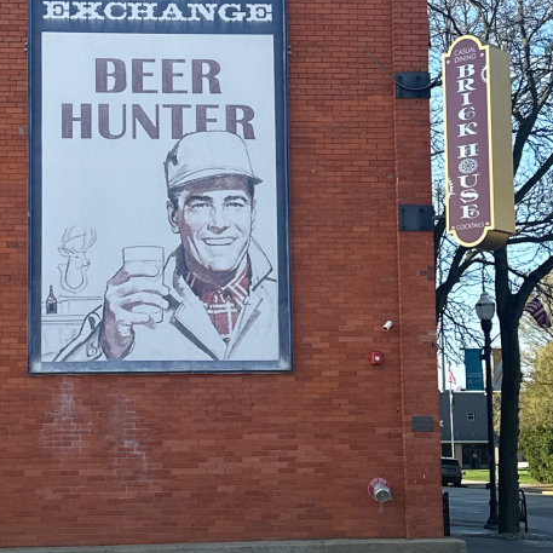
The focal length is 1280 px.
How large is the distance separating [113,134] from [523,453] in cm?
5125

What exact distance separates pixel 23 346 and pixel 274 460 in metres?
3.26

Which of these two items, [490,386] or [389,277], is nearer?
[389,277]

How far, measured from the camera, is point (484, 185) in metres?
15.1

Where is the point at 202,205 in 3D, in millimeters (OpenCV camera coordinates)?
(-898, -867, 15532)

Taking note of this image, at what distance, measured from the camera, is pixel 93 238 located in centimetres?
1527

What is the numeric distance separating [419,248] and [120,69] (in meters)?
4.25

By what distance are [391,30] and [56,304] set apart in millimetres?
5374

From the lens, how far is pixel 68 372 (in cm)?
1496

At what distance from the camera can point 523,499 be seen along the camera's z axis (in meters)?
28.0

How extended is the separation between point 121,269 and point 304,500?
350 centimetres

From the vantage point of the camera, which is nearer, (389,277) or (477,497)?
(389,277)

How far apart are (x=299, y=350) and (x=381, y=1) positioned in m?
4.50

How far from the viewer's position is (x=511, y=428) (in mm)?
27432

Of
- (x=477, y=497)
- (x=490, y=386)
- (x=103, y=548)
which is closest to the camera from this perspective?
(x=103, y=548)

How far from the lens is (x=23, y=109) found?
15.3 m

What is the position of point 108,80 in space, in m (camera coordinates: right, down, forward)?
(-2.05, -2.39, 15.52)

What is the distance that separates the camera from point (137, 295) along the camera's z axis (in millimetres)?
15256

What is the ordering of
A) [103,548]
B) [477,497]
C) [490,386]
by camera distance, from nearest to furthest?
[103,548] < [490,386] < [477,497]

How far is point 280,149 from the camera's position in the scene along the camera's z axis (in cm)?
1570

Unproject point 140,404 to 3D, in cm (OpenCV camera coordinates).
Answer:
(-161, 152, 1513)

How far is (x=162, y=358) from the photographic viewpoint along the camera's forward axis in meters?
15.2
